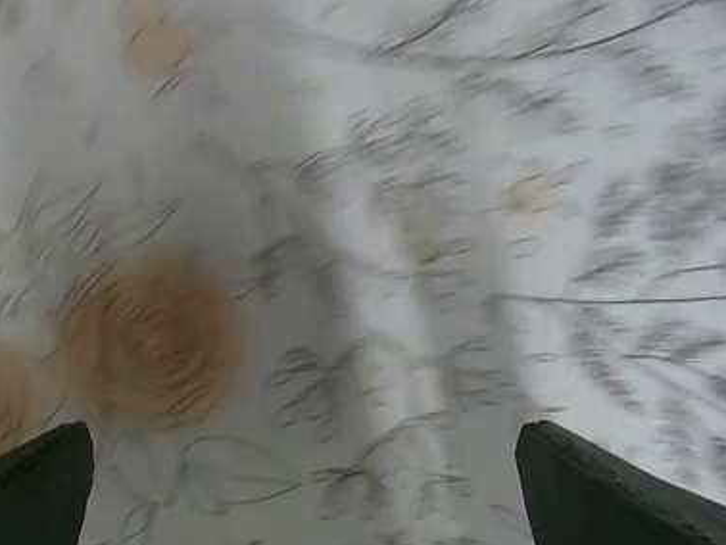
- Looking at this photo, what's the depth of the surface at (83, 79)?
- 16.5 cm
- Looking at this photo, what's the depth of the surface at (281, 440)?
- 16.2 cm
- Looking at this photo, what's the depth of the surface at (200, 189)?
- 16.7 cm
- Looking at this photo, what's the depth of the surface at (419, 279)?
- 17.5 cm
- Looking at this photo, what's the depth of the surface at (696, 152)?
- 19.8 cm
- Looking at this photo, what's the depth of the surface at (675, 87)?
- 19.9 cm
